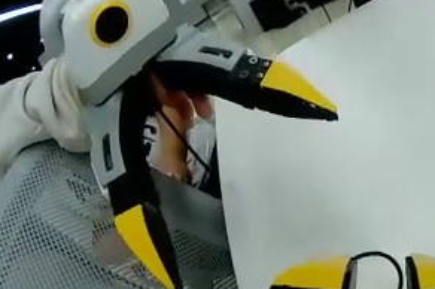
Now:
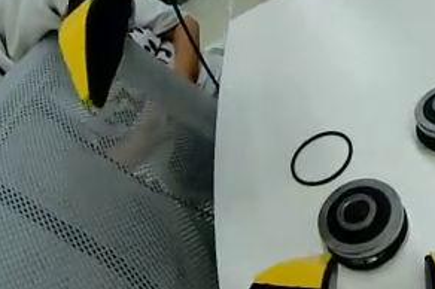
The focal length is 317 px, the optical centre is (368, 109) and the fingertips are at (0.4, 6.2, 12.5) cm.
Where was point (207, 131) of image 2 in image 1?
[216, 237]
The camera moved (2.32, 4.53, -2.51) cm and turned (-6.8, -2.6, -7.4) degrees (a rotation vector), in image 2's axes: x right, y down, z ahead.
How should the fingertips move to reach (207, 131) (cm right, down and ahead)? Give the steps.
Match in image 1: (216, 237)
Lens distortion: too large to triangulate
Depth by eye ≈ 29.7 cm
Right of the camera ≈ -16.7 cm
Down from the camera ≈ 2.4 cm
Offset = (right, down, depth) − fingertips = (-16.7, 2.4, 29.7) − (0.4, 6.2, 12.5) = (-17.1, -3.8, 17.2) cm
Would the fingertips close on that exact spot? no
